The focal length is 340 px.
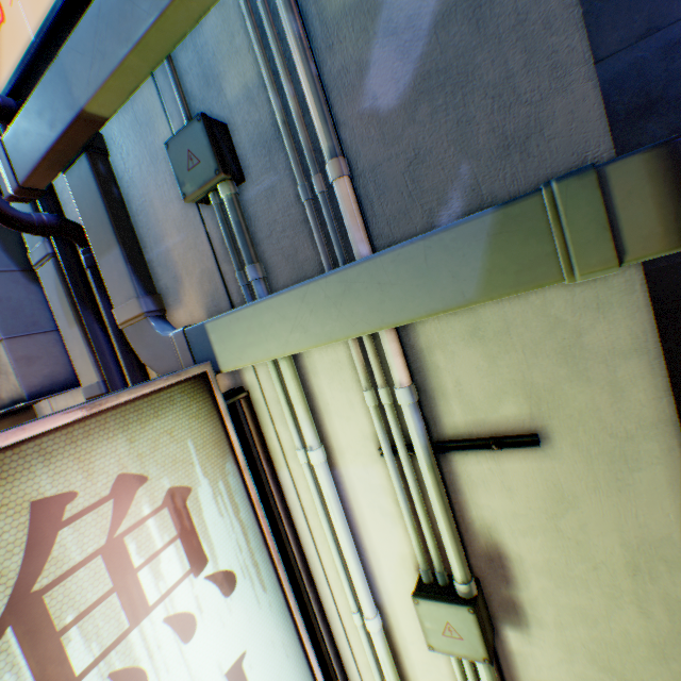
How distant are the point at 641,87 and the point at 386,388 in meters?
3.48

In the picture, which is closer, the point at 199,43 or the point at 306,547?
the point at 199,43

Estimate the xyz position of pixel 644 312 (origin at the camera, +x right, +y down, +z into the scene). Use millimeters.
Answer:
(1028, -95, 1152)

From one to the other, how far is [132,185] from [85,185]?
246mm

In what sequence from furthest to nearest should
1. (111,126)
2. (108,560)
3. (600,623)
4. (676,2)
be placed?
(676,2), (111,126), (600,623), (108,560)

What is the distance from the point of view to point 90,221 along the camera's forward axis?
82.0 inches

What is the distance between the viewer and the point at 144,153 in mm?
2051

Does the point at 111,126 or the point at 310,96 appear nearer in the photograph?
the point at 310,96

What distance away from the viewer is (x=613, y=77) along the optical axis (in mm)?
2885

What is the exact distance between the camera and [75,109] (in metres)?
1.66

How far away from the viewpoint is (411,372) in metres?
1.58

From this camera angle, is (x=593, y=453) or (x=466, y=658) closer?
(x=593, y=453)

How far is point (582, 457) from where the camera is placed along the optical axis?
1335 millimetres

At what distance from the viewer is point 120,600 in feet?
4.04

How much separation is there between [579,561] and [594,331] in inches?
38.7

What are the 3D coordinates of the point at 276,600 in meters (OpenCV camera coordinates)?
(-0.34, 1.38, 1.80)

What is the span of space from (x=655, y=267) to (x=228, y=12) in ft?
12.3

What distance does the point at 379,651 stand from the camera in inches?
75.9

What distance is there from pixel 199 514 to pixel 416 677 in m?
1.66

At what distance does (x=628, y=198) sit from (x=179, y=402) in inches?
71.5

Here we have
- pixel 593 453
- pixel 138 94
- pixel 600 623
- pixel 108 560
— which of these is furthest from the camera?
pixel 138 94

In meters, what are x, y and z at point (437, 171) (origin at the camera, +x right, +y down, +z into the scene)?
(0.38, -0.67, 1.34)

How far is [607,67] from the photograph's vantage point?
114 inches
